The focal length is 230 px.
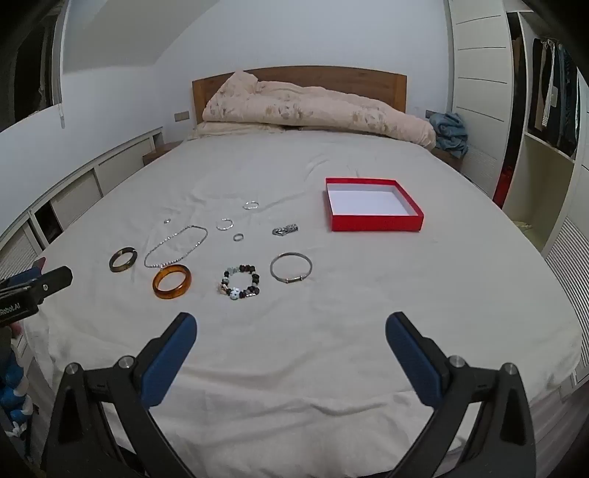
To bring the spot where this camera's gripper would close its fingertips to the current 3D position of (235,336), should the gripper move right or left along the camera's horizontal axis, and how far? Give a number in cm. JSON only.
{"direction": "left", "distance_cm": 7.5}

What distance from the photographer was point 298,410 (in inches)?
7.85

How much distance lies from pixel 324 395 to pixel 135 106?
2257 millimetres

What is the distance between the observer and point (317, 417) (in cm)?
19.1

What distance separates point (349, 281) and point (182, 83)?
2.230m

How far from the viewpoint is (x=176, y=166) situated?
910 mm

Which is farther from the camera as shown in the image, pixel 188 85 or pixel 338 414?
pixel 188 85

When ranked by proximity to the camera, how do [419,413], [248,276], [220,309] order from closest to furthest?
[419,413] → [220,309] → [248,276]

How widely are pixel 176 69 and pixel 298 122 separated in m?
1.395

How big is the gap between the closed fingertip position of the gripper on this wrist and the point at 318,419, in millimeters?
161

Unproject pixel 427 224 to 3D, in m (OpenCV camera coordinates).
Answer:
(0.325, -0.056, 0.468)

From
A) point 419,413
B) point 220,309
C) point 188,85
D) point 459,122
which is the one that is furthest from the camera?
point 188,85

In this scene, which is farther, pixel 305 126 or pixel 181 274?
pixel 305 126

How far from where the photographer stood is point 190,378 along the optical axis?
0.732 feet

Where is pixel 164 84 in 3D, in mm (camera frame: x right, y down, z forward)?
(-1218, -1560, 1481)

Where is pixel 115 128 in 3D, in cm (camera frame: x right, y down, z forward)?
(-138.1, -93.2, 117.8)

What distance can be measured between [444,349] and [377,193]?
444mm

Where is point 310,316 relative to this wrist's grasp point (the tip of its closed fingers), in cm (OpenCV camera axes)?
(2.5, 5.7, 17.0)

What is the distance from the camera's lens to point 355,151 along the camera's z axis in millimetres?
956

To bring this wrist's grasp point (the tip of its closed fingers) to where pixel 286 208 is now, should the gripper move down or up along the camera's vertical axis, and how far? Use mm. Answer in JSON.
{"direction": "up", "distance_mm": 129}

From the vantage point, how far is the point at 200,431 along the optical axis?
171mm

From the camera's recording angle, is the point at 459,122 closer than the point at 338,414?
No

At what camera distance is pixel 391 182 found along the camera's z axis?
0.571 metres

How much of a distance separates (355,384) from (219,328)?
7.50 inches

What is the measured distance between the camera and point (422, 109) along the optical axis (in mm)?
1481

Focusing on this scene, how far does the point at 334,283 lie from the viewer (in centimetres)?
34.3

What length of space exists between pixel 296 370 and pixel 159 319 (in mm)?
215
